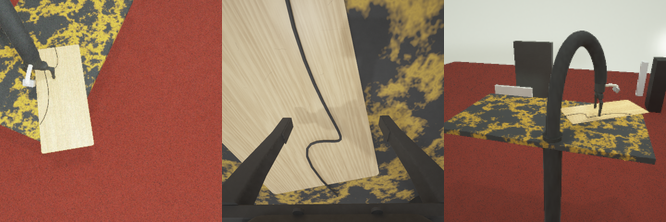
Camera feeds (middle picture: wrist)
Q: distance from camera to point 224,154? Answer in centimetres.
A: 20.5 cm
Q: Can you tell how far point 432,8 is from the camera? Answer in centimetres.
A: 11.5 cm
Q: Looking at this photo, what's the depth of point 373,176? Answer in centimetres.
A: 23.8 cm
Q: Find the distance between point 235,105 and the camera. Answer in centimetres.
A: 16.0 cm
